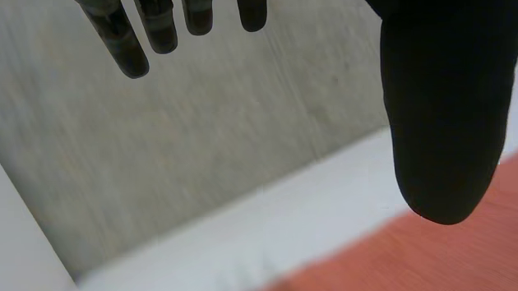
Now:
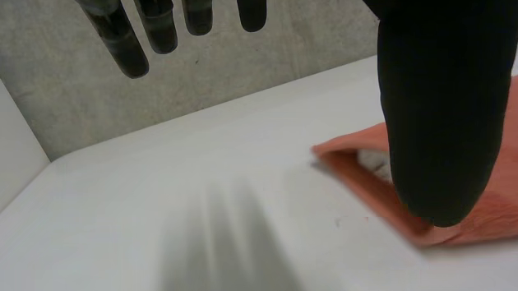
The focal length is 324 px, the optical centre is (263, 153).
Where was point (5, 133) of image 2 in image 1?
[28, 260]
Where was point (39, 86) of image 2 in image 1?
[62, 204]
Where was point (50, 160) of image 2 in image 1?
[73, 279]
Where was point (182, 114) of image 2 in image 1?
[206, 212]
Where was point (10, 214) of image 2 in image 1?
out of view
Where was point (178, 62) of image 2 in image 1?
[198, 161]
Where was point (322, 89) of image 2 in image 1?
[349, 170]
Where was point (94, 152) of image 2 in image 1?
[120, 266]
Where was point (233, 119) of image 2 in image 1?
[263, 215]
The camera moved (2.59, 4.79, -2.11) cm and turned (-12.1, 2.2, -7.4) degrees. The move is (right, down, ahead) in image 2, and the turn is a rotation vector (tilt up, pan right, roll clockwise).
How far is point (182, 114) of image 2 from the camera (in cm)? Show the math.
Same point in image 1: (206, 212)
Lens distortion: small
With the camera's turn undone = (206, 212) rotated by (12.1, -2.2, 7.4) degrees = (191, 135)
Disparity in y = 135 - 114 = 21 px
Pixels from centre = 135 - 153 = -18 px
Depth = (focal length * move down - pixels from centre * move ahead) / disparity = (324 * 4.79 - (-18) * (-2.11)) / 21 = (1551.96 - 37.98) / 21 = 1513.98 / 21 = 72.1 cm
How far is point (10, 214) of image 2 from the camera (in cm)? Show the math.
Same point in image 1: out of view, so can't triangulate
Depth ~ 46.5 cm
